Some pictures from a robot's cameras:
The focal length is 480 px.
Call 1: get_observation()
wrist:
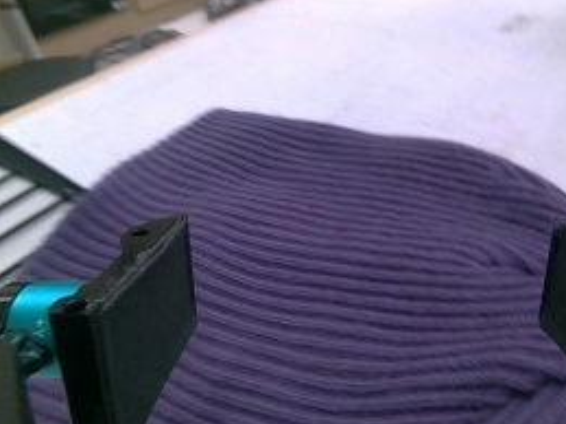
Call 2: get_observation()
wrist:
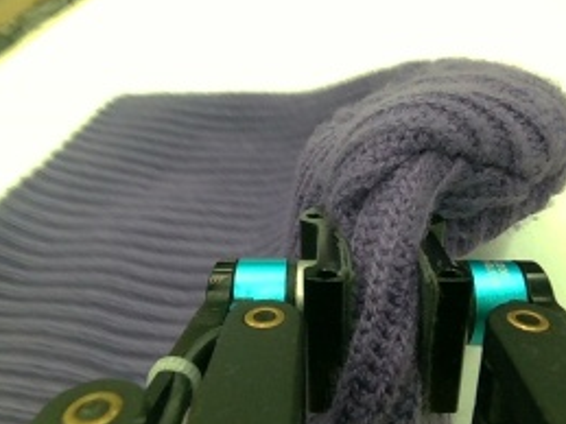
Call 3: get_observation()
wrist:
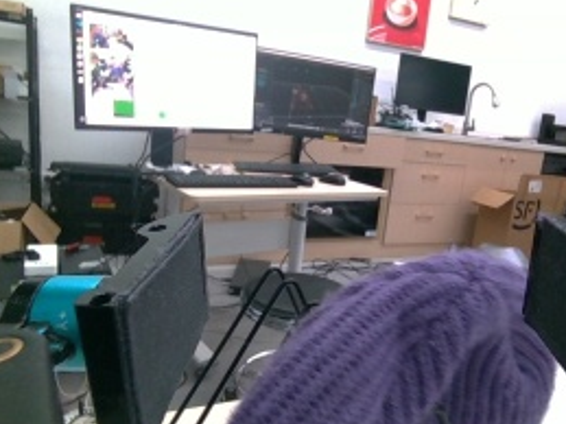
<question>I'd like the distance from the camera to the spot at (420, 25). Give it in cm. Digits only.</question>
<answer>345.1</answer>
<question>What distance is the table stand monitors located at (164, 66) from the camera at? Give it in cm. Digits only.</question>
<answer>161.7</answer>
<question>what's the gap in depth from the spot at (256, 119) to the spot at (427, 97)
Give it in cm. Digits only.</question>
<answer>154.5</answer>
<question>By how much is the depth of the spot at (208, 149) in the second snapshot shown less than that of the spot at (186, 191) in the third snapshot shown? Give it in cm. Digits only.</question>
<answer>121.1</answer>
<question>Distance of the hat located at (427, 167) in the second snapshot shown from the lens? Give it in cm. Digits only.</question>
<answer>9.5</answer>
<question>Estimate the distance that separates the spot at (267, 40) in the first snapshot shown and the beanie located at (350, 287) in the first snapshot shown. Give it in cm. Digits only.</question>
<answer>35.9</answer>
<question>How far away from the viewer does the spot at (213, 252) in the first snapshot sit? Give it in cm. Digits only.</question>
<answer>20.8</answer>
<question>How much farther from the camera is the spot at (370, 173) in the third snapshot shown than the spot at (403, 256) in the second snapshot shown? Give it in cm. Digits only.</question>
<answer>292.1</answer>
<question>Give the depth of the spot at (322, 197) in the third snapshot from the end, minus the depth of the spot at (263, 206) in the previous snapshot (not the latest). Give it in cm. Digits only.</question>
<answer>4.0</answer>
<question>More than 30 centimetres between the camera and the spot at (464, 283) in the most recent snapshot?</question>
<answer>no</answer>
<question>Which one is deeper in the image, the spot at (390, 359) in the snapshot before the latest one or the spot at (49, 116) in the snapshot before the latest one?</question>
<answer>spot at (49, 116) in the snapshot before the latest one</answer>
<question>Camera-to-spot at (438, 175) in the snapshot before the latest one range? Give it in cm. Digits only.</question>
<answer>9.5</answer>
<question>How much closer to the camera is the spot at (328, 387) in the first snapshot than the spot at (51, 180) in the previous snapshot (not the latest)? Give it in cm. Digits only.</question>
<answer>6.8</answer>
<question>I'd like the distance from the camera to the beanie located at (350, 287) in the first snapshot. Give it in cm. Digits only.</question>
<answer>18.3</answer>
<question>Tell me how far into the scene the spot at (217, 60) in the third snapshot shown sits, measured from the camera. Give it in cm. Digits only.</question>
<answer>170.1</answer>
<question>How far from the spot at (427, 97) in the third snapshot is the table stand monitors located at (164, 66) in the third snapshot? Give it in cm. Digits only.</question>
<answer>231.6</answer>
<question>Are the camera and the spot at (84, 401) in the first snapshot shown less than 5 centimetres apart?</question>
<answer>no</answer>
